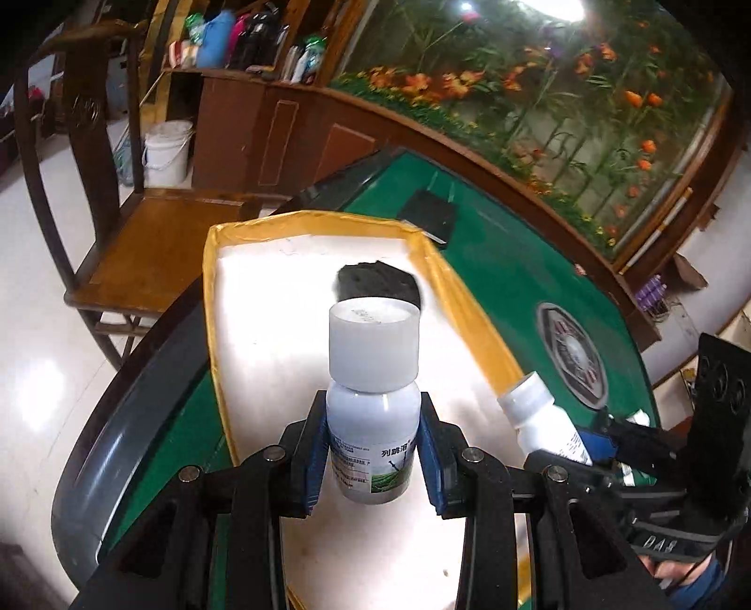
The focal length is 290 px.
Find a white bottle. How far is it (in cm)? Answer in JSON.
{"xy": [373, 423], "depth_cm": 8.5}
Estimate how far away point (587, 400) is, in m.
0.298
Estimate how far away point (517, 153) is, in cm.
104.5
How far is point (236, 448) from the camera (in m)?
0.126
